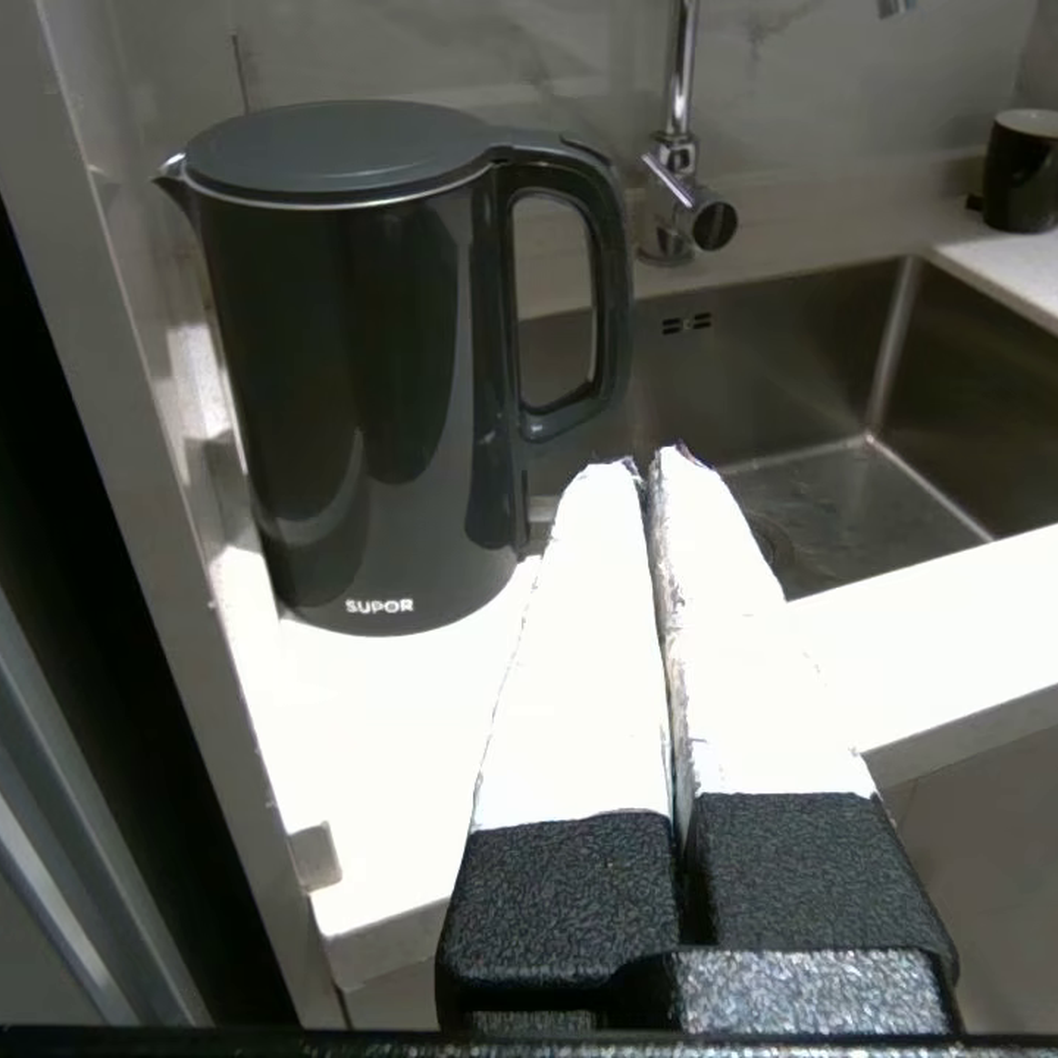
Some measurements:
For a two-finger grasp, how wide is the kettle at (363, 369)? In inches, please.
7.1 inches
I want to know how far the kettle at (363, 369) is from the camera. In inches, please.
14.5 inches
